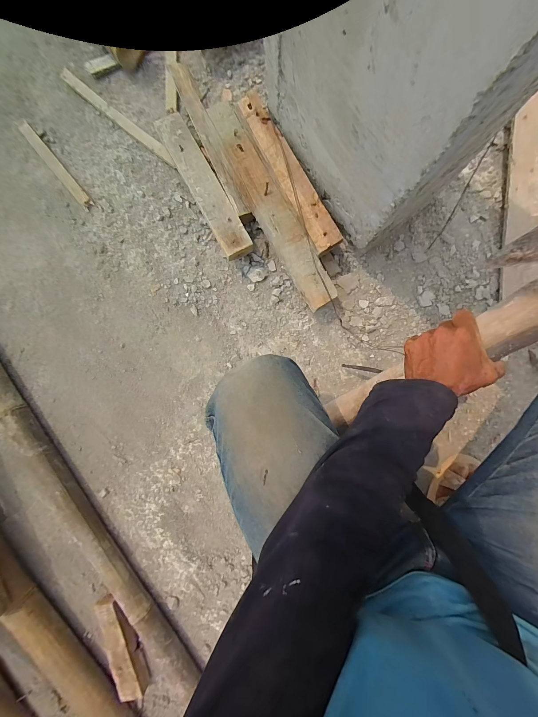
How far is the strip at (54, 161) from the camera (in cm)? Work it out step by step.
Edges: (20, 124), (90, 207)
Physical size ≈ 24.1 cm
Size in pixels = √((90 − 20)² + (207 − 124)²) = 109 px
Focal length ≈ 280 px
Distance from the camera = focal length × physical size / size in pixels = 280 × 24.1 / 109 = 61.9 cm
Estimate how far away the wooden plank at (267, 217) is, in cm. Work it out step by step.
Edges: (213, 105), (324, 305)
Physical size ≈ 42.6 cm
Size in pixels = √((324 − 213)² + (305 − 105)²) = 229 px
Distance from the camera = focal length × physical size / size in pixels = 280 × 42.6 / 229 = 52.1 cm
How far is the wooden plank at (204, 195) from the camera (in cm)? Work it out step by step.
Edges: (164, 116), (243, 256)
Physical size ≈ 31.3 cm
Size in pixels = √((243 − 164)² + (256 − 116)²) = 161 px
Distance from the camera = focal length × physical size / size in pixels = 280 × 31.3 / 161 = 54.4 cm
